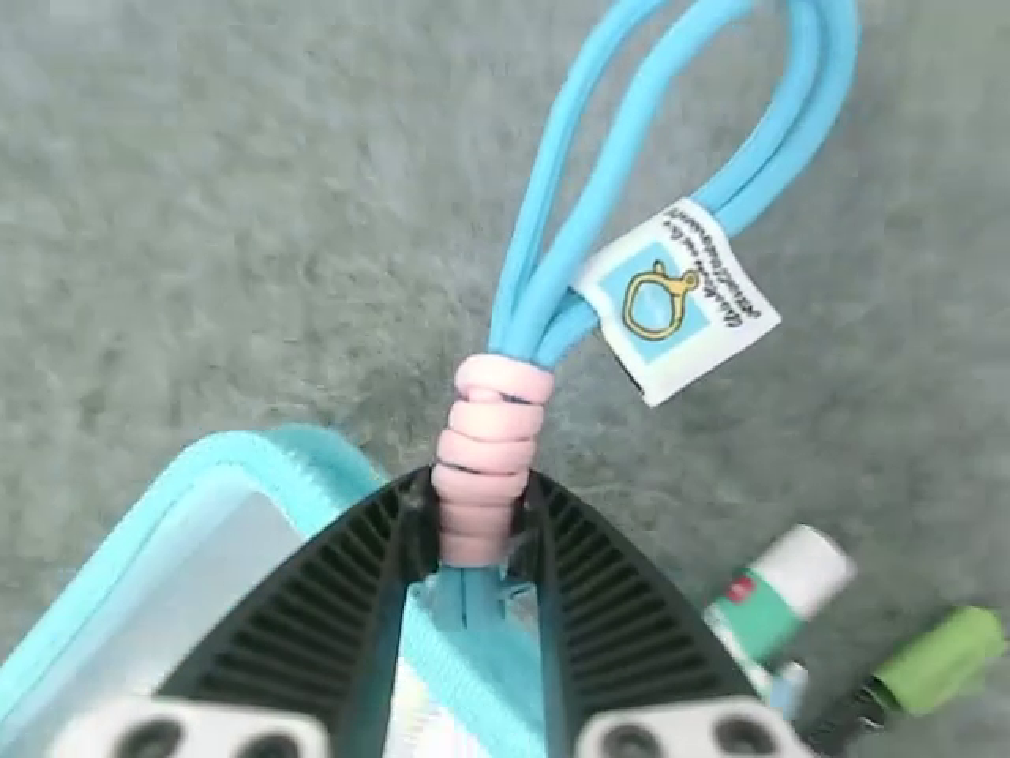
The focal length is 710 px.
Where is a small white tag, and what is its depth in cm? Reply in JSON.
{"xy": [674, 300], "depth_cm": 12.4}
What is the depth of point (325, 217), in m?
0.229
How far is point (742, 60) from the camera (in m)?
0.236
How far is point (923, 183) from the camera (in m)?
0.234
